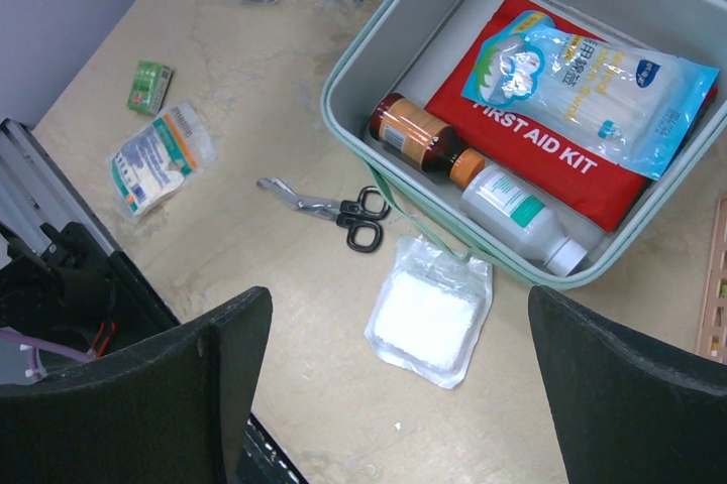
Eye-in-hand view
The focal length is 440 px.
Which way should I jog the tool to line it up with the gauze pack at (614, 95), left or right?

right

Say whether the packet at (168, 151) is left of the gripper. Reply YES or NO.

YES

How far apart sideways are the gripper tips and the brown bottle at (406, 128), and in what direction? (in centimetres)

right: 0.4

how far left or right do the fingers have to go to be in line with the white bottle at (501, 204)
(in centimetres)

right: 7.5

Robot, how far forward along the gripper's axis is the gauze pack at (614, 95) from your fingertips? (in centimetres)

21.9

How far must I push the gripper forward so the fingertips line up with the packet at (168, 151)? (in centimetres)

30.2

